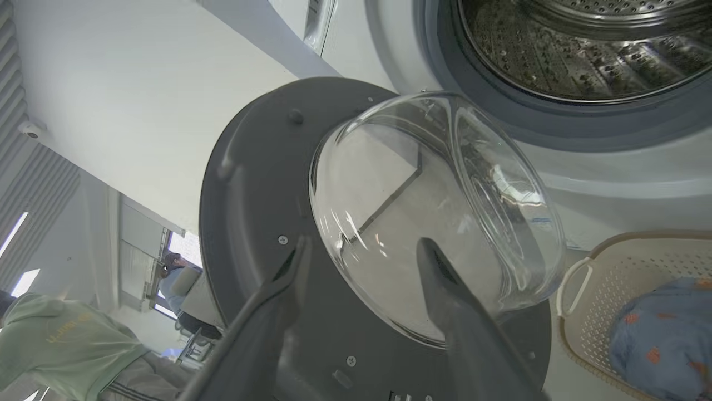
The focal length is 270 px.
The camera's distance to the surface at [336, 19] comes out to 396 millimeters.
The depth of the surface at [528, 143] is 388 millimeters.
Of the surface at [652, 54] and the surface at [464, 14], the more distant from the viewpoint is the surface at [464, 14].
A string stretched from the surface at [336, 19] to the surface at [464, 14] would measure 176 millimeters.
